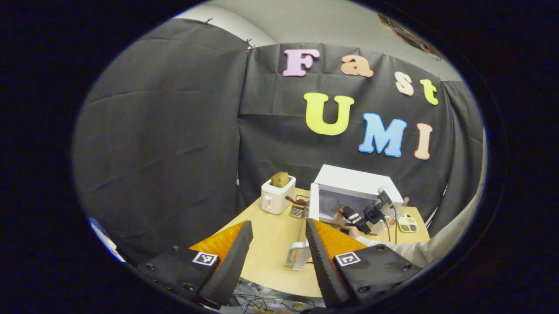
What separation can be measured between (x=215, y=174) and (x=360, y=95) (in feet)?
3.960

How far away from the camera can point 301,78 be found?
0.868 meters

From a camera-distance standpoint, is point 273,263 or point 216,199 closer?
point 273,263

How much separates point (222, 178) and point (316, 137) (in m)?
0.758

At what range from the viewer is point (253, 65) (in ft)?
2.995

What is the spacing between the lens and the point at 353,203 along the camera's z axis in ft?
1.941

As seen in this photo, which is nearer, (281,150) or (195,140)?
(195,140)

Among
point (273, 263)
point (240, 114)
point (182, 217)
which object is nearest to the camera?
point (273, 263)

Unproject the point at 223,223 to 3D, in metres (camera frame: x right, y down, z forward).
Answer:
(-0.480, 0.609, 0.997)

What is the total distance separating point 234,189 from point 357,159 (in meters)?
0.996

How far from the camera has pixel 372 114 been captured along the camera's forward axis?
2.560ft

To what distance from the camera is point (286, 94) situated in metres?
0.927

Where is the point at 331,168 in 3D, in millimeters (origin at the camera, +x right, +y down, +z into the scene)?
(311, 55, 801)

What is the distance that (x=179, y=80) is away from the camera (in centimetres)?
50.0

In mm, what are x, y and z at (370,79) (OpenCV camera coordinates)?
(663, -675, 690)

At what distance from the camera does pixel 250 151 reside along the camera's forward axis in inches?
43.20

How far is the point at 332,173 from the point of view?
724mm

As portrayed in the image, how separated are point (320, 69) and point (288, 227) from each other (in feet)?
3.951

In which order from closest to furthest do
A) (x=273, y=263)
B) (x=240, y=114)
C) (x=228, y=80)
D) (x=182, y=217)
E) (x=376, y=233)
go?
(x=273, y=263) < (x=376, y=233) < (x=182, y=217) < (x=228, y=80) < (x=240, y=114)

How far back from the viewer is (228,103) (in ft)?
2.865

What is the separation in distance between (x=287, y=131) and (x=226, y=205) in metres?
0.811

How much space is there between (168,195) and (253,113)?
2.916 feet

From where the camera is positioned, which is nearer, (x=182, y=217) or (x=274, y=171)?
(x=182, y=217)
